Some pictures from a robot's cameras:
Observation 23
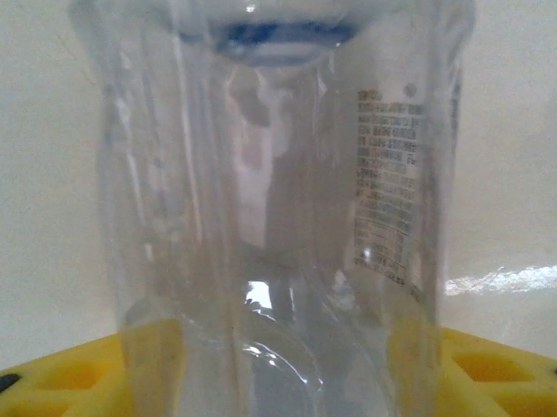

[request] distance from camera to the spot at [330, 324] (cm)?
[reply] 9.6 centimeters
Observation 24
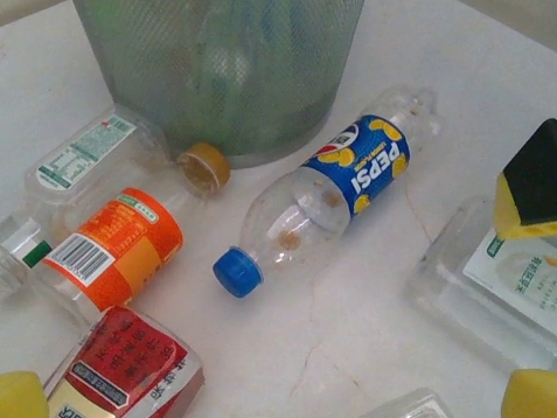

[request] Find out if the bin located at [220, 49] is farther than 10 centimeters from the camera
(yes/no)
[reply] Yes
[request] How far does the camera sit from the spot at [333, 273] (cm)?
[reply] 34.2 centimeters
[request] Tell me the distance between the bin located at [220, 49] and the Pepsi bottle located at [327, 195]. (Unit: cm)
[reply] 11.9 centimeters
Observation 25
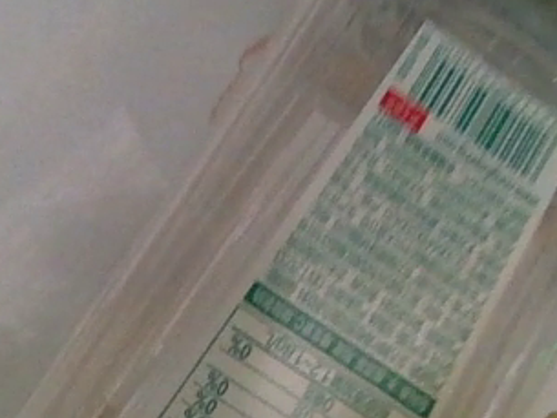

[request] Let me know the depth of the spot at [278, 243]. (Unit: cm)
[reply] 9.0 centimeters
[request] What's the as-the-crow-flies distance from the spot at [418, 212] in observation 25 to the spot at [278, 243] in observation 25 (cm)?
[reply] 1.8 centimeters
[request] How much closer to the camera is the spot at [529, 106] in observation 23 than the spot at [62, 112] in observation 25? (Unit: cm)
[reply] 6.2 centimeters
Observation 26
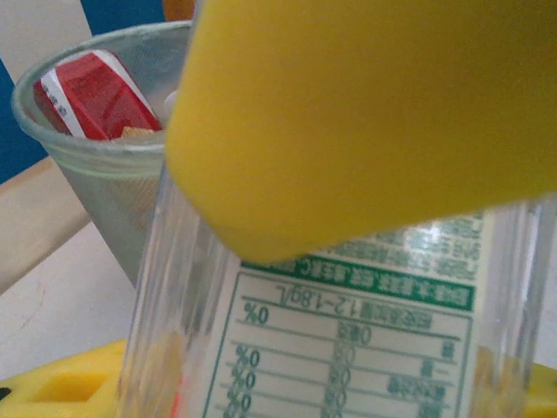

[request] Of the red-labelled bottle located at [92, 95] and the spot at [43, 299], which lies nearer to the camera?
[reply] The red-labelled bottle located at [92, 95]
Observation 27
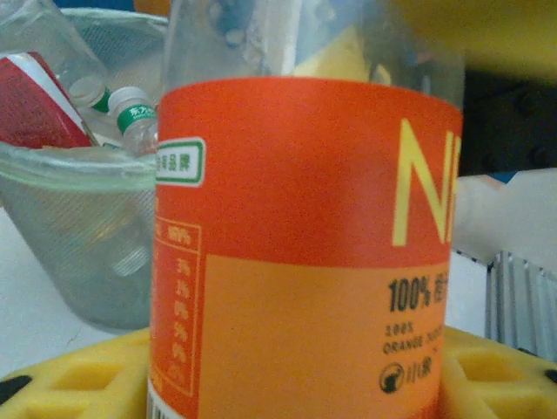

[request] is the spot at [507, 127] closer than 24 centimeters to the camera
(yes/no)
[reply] Yes
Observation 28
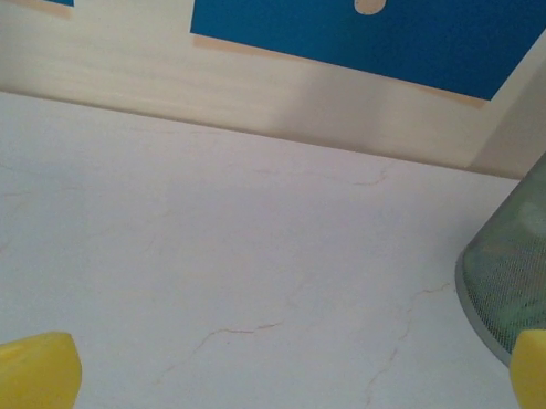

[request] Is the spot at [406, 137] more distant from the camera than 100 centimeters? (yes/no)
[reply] No
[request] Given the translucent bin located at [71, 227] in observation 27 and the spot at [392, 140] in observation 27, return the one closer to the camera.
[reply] The spot at [392, 140] in observation 27
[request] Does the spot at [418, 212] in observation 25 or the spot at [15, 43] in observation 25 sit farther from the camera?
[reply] The spot at [15, 43] in observation 25
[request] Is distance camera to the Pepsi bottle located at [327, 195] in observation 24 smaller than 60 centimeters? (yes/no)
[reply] Yes
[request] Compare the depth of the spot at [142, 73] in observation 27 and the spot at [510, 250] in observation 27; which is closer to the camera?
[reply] The spot at [142, 73] in observation 27
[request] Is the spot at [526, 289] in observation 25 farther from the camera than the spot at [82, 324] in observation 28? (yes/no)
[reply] No
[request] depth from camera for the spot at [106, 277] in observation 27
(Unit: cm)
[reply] 29.8 centimeters
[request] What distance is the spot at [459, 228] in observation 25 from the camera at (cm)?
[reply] 9.2 centimeters
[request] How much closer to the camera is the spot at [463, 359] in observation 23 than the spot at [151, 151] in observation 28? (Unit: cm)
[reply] 46.6 centimeters
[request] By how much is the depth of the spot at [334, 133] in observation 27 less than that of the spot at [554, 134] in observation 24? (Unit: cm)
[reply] 19.3 centimeters
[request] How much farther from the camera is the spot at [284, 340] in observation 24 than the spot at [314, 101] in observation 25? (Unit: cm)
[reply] 21.1 centimeters
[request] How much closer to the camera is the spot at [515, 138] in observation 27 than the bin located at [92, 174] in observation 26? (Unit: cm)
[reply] 15.4 centimeters
